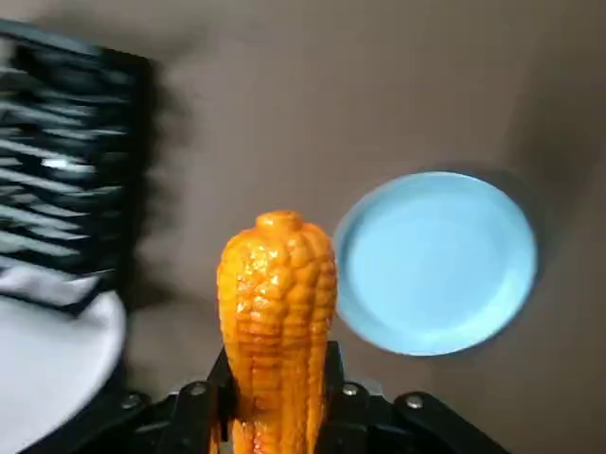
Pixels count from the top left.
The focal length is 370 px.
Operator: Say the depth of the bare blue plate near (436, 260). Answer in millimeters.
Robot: 354 millimeters
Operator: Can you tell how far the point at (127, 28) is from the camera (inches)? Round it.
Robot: 12 inches
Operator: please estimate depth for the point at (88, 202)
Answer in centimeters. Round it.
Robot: 32 centimeters
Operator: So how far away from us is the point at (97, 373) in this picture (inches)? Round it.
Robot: 12 inches
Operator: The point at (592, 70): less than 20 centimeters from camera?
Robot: no
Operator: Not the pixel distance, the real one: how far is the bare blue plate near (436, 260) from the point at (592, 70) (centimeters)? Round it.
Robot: 20 centimeters
